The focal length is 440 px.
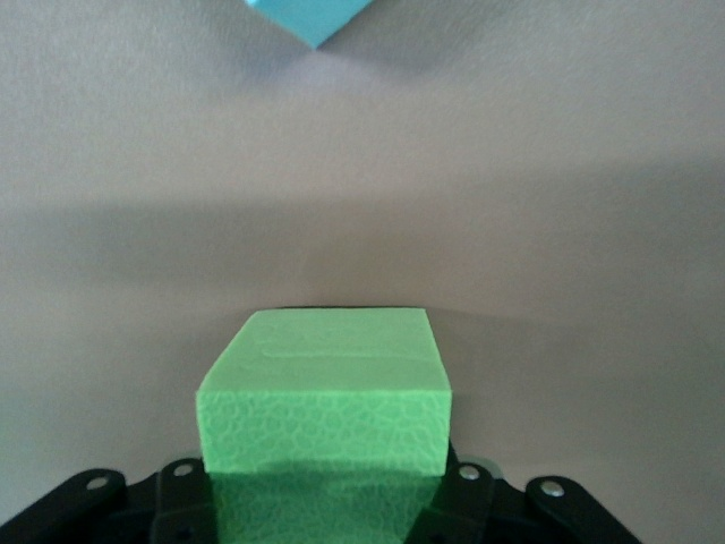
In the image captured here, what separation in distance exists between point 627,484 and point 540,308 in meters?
0.09

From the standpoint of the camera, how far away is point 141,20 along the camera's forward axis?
131mm

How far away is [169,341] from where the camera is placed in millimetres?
170

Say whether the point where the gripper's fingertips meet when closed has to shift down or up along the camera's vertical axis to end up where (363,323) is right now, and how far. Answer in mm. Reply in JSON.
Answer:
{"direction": "up", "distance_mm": 47}

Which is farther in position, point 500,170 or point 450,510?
point 500,170

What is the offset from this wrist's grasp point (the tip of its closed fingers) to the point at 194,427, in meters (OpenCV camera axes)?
(-0.062, 0.001, 0.020)

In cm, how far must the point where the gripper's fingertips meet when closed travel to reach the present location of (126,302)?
9.6

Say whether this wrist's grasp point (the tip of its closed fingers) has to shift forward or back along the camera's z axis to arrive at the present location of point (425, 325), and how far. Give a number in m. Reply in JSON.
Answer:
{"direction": "back", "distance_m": 0.023}

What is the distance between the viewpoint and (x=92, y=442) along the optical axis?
0.19 m

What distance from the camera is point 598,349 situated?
0.16m

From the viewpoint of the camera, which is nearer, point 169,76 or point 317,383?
point 317,383

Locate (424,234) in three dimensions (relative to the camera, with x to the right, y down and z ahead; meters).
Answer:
(0.019, -0.014, 0.146)

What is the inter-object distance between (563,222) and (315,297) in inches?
3.44

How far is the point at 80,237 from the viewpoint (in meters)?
0.16

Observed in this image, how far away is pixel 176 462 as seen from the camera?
116mm

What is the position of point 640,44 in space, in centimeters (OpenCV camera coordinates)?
(7.7, -6.6, 12.3)

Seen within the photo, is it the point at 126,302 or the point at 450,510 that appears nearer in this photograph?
the point at 450,510

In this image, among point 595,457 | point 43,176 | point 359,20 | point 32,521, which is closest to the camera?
point 32,521

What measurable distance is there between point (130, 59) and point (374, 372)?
0.12 m

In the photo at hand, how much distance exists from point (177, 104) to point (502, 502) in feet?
0.49

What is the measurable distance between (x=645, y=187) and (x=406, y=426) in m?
0.10

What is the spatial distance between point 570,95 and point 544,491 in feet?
0.36

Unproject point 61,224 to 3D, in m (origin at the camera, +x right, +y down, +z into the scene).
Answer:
(-0.109, -0.019, 0.156)

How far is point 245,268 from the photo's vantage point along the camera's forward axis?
6.17 inches

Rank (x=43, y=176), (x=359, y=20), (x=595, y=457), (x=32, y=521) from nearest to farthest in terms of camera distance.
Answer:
(x=32, y=521), (x=359, y=20), (x=43, y=176), (x=595, y=457)

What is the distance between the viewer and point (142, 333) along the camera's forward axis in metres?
0.17

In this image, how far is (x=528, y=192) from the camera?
0.14 meters
